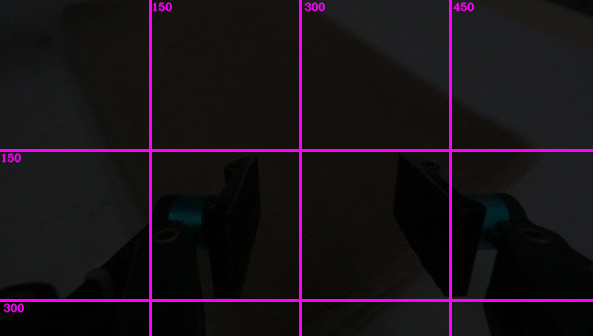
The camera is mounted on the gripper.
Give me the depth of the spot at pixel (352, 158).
Approximately 17.2 centimetres.

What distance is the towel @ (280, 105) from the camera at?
Estimated at 19.9 centimetres.

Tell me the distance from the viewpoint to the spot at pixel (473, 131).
About 16.6 centimetres.

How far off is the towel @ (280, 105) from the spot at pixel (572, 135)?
My estimate is 18.5 centimetres.

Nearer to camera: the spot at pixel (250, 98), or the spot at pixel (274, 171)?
The spot at pixel (274, 171) is closer.

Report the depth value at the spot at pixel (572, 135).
I'd say 18.9 centimetres.

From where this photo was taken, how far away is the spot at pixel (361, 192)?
16.2 centimetres.

